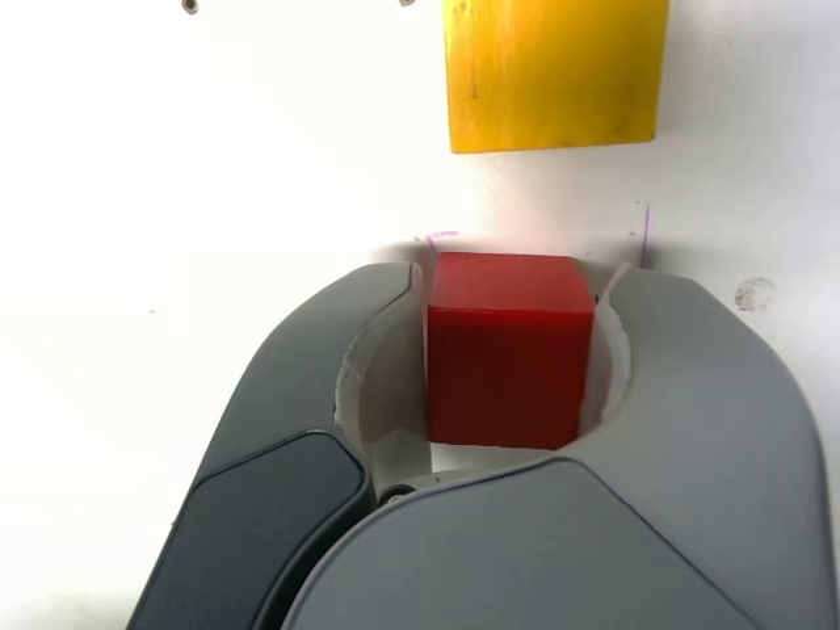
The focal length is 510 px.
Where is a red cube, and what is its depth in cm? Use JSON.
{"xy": [508, 348], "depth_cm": 11.8}
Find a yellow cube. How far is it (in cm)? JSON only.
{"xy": [551, 72], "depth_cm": 9.6}
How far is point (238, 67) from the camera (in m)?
0.14
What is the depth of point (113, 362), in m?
0.19
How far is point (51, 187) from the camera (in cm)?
16.0
